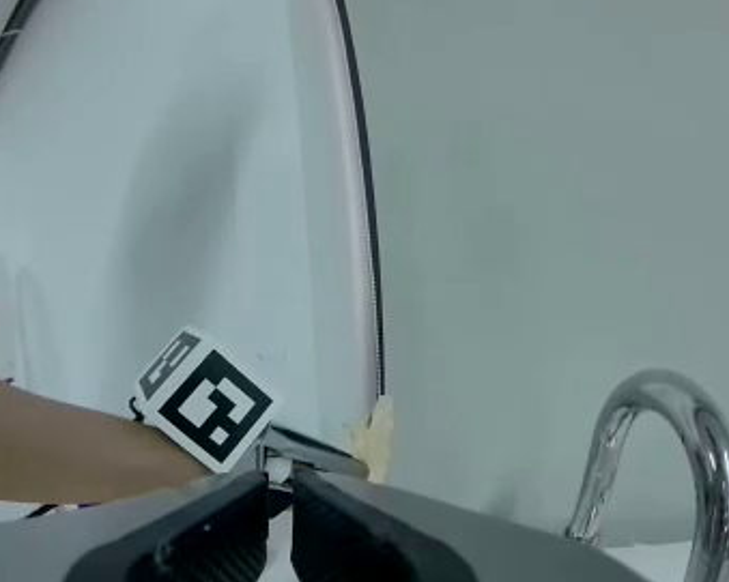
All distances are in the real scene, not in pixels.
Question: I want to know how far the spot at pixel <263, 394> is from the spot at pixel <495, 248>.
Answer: 351mm.

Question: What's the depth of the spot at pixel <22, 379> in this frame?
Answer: 609mm.

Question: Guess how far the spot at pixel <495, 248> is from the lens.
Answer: 426mm.

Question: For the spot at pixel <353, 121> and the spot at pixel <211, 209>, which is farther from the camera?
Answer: The spot at pixel <353, 121>.

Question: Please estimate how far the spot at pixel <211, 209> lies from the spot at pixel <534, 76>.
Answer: 471mm.

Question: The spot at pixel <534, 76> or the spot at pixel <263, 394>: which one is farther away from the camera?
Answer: The spot at pixel <534, 76>.

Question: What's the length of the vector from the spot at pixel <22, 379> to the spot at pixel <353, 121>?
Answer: 1138mm.

